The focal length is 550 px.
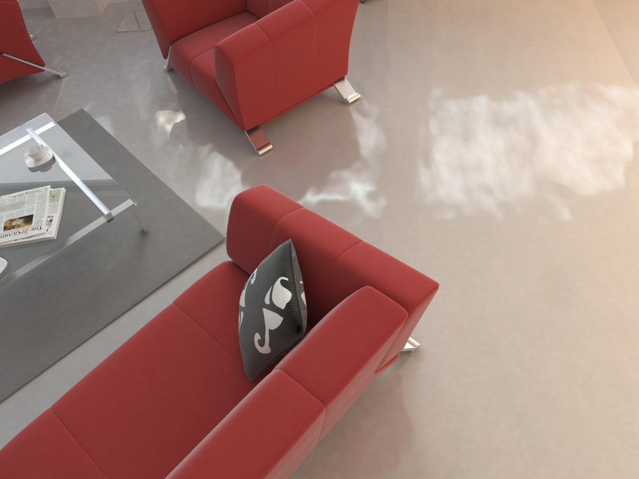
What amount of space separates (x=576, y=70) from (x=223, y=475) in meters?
3.39

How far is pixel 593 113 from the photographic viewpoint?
11.1 feet

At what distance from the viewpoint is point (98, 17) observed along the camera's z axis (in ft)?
15.3

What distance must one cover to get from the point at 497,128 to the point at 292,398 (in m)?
2.37

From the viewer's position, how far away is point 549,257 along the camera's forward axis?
276 centimetres

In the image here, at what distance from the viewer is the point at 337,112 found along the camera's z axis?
11.8ft

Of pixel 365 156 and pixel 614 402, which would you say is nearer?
pixel 614 402

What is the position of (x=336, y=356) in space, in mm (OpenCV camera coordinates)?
(52, 365, 1727)

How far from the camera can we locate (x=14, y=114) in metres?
3.91

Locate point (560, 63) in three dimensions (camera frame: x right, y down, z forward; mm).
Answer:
(1618, -1183, 3713)

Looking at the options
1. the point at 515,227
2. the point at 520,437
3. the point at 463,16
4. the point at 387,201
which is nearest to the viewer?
the point at 520,437

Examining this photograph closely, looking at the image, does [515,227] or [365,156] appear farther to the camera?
[365,156]

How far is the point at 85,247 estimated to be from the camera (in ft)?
10.1

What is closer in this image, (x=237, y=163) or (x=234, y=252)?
(x=234, y=252)

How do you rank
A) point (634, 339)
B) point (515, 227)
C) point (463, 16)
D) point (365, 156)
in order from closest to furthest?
point (634, 339), point (515, 227), point (365, 156), point (463, 16)

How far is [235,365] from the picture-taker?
84.0 inches

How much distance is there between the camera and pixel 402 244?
9.49 feet

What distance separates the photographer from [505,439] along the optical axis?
7.34ft

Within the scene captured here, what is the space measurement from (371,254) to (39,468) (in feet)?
4.56

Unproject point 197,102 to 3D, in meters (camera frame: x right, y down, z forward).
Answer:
(-0.84, -0.94, 3.80)

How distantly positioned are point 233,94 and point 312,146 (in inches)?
23.0

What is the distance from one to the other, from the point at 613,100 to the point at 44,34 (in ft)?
14.2

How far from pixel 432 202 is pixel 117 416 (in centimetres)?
191
